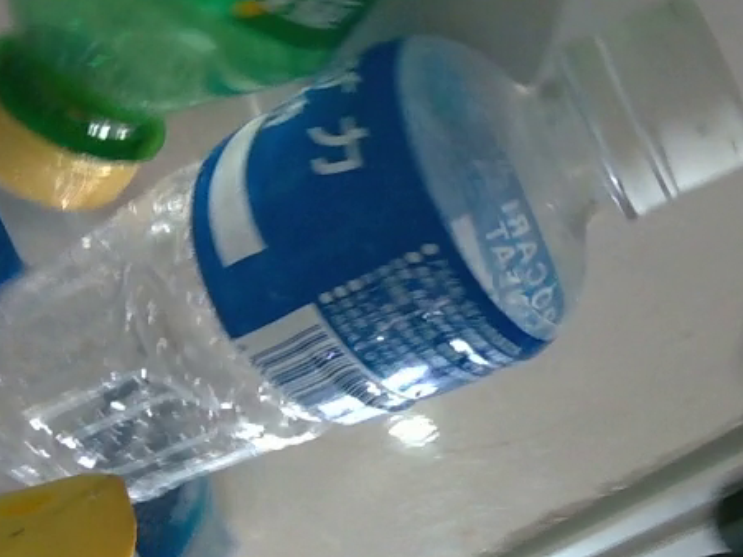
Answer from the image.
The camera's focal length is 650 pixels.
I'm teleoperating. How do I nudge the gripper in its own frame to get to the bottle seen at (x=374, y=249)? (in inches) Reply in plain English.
The TCP reaches the bottle seen at (x=374, y=249) after a tool-frame translation of 0.5 inches to the left, 1.3 inches up and 0.7 inches forward.
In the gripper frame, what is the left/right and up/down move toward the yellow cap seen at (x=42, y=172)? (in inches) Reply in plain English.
The gripper should go 3.0 inches to the left and 1.4 inches up.
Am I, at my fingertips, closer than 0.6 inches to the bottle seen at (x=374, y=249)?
no
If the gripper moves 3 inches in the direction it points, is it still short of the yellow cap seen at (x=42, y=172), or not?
no
